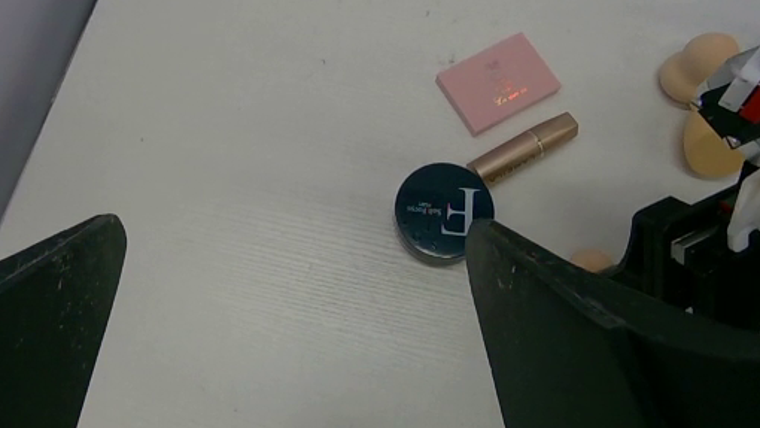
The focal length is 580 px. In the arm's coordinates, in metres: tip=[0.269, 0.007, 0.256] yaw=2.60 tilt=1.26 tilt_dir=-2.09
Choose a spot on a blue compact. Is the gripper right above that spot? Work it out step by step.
Blue compact: pixel (446, 212)
Where the gripper would land: (325, 327)
Offset right in the image ≈ 0.077 m
Offset up in the image ≈ 0.067 m
Image right, in the arm's axes = (cos(yaw), sin(yaw)) = (cos(2.60), sin(2.60)) = (-0.857, 0.516)
Image up, in the arm's axes = (-sin(yaw), cos(yaw)) = (-0.516, -0.857)
Move = offset right × image right + offset up × image up = 0.077 × (-0.857, 0.516) + 0.067 × (-0.516, -0.857) = (-0.101, -0.018) m
New position = tip + move = (0.269, 0.007) + (-0.101, -0.018) = (0.168, -0.011) m
Length of the move = √((-0.101)² + (-0.018)²) = 0.103 m
Lined up (within 0.02 m)? 0.103 ≥ 0.02, so no
